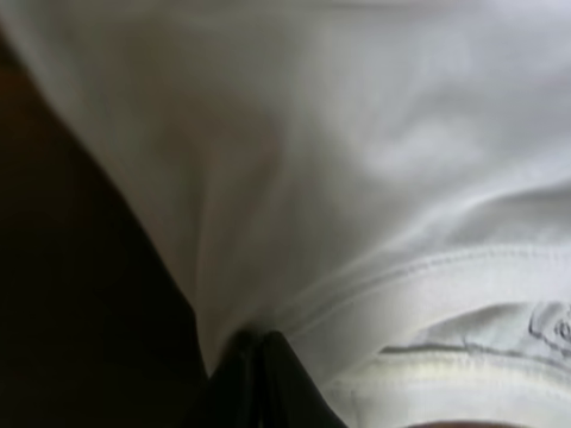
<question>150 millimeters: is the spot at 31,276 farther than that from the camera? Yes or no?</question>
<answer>No</answer>
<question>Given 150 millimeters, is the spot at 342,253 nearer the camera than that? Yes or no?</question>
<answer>Yes</answer>
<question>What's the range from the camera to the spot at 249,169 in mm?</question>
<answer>103 millimeters</answer>
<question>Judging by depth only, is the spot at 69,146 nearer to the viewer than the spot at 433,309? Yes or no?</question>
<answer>Yes</answer>
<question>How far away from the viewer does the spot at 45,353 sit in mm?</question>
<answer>83 millimeters</answer>
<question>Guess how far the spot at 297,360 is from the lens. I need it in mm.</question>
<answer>78 millimeters</answer>
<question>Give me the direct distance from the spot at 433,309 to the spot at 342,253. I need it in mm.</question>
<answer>34 millimeters</answer>
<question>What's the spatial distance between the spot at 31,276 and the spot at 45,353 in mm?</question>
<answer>18 millimeters</answer>
